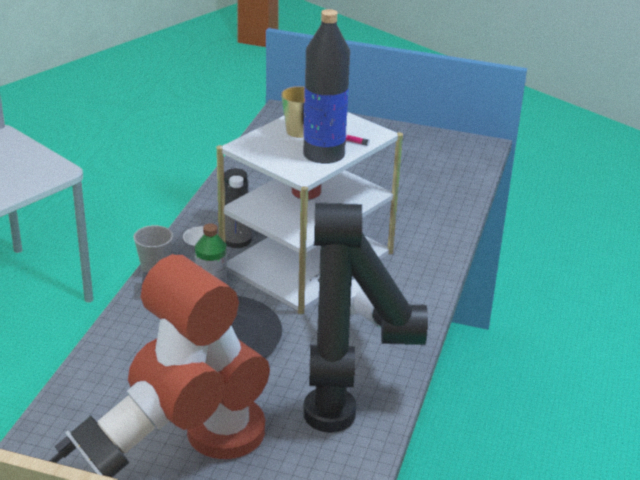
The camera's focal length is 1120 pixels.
[request] Between the cup near (152, 245) and pixel (313, 409), which is at greater depth?
[reply] cup near (152, 245)
[request] Guess how far the bottle near (212, 253) is from the lens. Give it in m. Number only.
[reply] 2.36
[request] which of pixel (253, 262) and pixel (442, 16) does the camera see from farther away
[reply] pixel (442, 16)
[request] For pixel (112, 157) and pixel (250, 413), which is farther from the camera?
[reply] pixel (112, 157)
[request] What depth does the camera see pixel (257, 281) at (m)? Number only.
[reply] 2.45
[request] Estimate the camera's range to pixel (469, 112). Give it in m. Number only.
[reply] 3.04
[request] Distance of pixel (112, 157) relative to the cup near (152, 245) (m)? Number only.
[reply] 1.79
